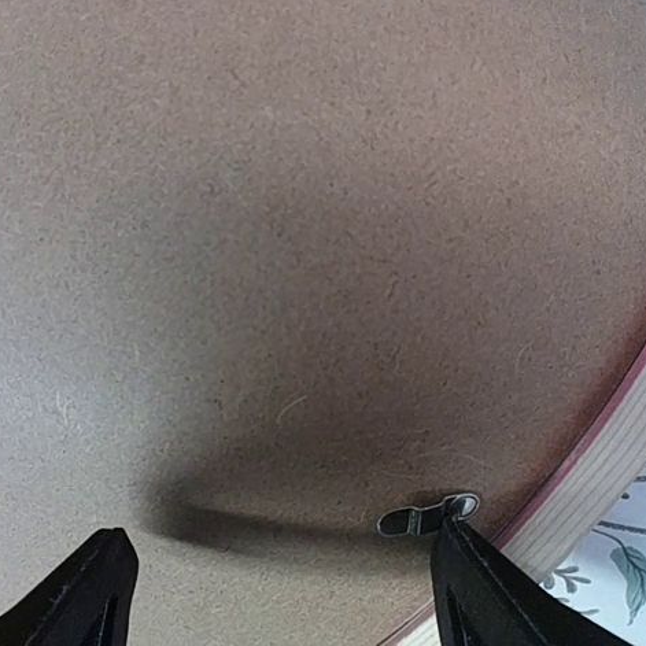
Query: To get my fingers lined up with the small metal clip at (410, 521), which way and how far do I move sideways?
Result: 30 mm to the right, more or less.
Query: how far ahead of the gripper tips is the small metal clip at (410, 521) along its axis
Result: 6 mm in the pointing direction.
